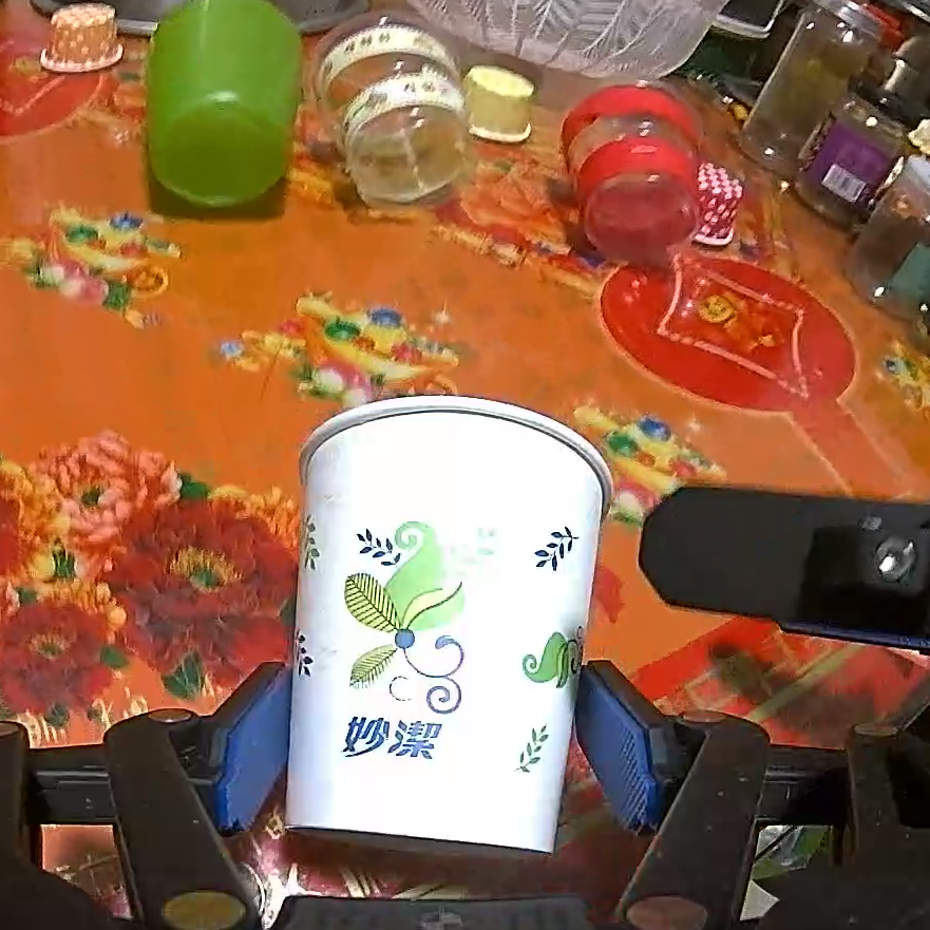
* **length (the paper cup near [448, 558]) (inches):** 2.9
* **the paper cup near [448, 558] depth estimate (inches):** 5.1
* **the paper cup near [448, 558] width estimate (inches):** 2.0
